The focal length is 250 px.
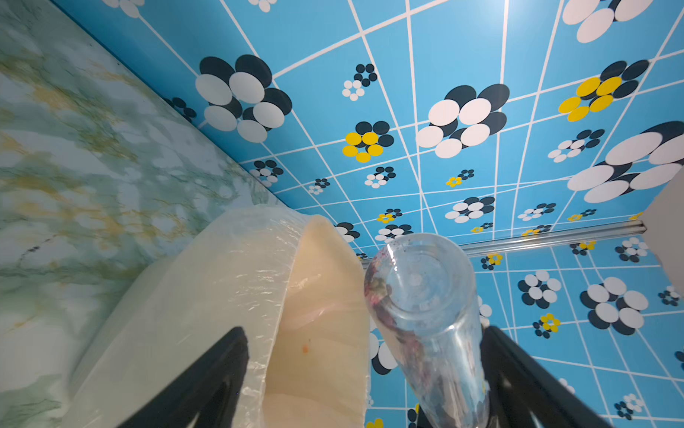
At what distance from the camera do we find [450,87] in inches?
15.73

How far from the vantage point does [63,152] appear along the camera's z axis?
1.027 feet

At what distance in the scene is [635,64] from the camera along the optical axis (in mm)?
342

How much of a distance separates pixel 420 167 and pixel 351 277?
311 mm

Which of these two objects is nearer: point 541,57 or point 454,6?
point 454,6

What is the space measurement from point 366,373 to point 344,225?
1.641ft

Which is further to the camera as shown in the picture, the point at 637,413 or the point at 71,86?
the point at 637,413

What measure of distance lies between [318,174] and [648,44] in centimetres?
60.5

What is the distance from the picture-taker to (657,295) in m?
0.606

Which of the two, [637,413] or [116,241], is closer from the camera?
[116,241]

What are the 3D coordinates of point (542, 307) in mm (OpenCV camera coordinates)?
(597, 260, 717)

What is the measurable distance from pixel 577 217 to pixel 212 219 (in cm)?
95.9

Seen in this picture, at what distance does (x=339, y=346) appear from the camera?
373mm

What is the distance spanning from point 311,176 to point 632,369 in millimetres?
902

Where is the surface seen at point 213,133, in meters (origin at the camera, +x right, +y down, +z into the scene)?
(-0.262, -0.158, 0.527)

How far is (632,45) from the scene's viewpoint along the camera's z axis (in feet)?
1.055

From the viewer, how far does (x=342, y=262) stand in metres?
0.378

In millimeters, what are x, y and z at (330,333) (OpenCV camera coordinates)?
(-15, 166, 388)

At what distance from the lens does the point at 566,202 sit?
2.099ft

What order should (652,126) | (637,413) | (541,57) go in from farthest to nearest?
(637,413)
(652,126)
(541,57)

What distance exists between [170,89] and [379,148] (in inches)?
15.56

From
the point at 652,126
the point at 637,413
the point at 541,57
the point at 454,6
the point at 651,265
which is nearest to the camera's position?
the point at 454,6

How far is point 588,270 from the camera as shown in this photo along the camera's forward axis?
2.282ft
